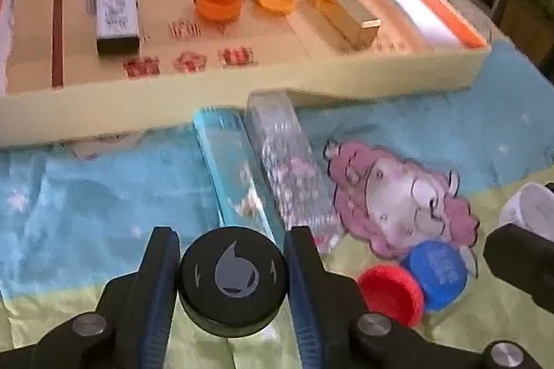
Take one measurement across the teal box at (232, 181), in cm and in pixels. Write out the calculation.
Real size ≈ 2.1 cm
Edge pixels: (214, 188), (260, 172)
Size in the image = √((260 - 214)² + (188 - 172)²) = 49 px
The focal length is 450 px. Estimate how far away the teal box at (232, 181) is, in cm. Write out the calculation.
Depth = focal length × real size / size in the image = 450 × 2.1 / 49 = 19.3 cm
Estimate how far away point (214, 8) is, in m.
0.272
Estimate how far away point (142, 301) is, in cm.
8.6
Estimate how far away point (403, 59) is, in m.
0.232
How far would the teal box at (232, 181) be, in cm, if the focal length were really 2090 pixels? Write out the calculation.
Depth = focal length × real size / size in the image = 2090 × 2.1 / 49 = 89.6 cm
